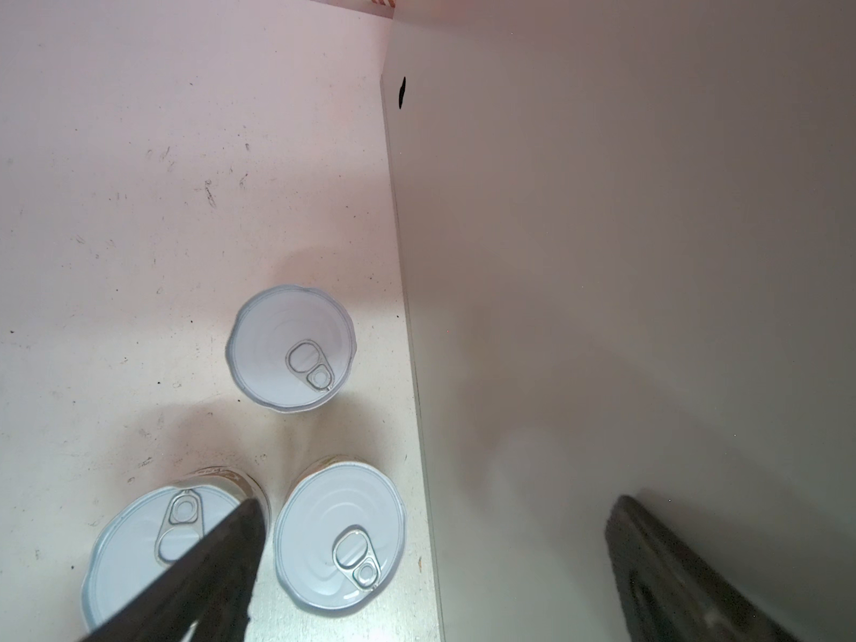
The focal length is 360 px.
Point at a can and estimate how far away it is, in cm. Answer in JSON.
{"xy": [340, 529], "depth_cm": 20.7}
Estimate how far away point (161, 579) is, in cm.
6.7
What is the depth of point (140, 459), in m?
0.234
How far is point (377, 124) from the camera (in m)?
0.349
